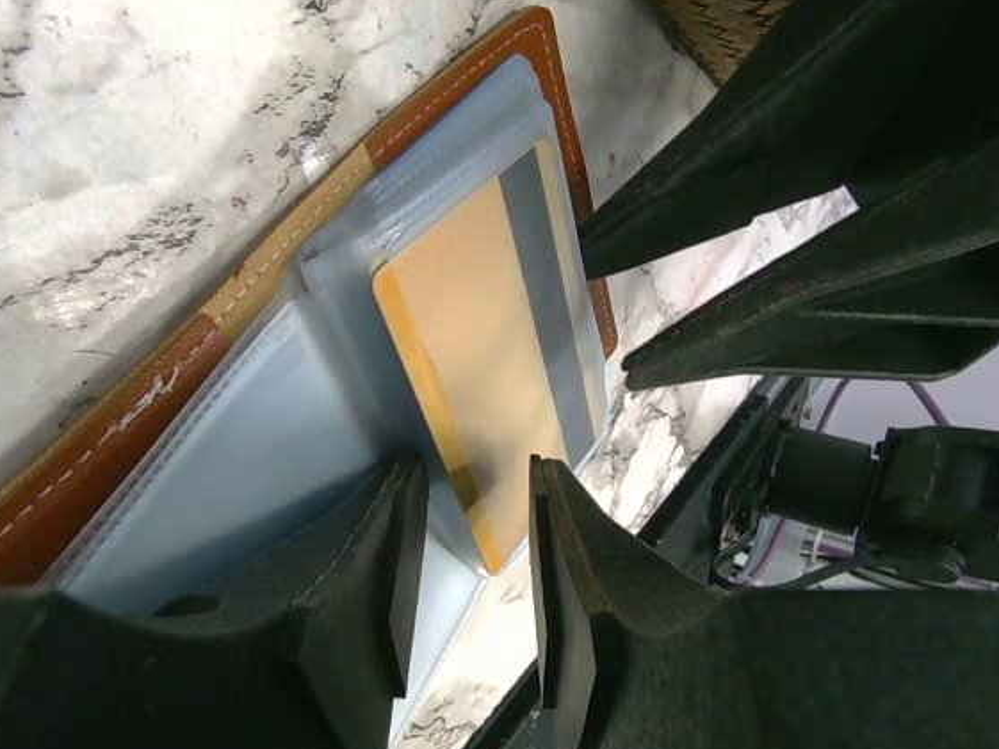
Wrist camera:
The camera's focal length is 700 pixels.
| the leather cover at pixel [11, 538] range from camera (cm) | 8.4 |
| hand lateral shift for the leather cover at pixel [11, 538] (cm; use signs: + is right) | -5.4 |
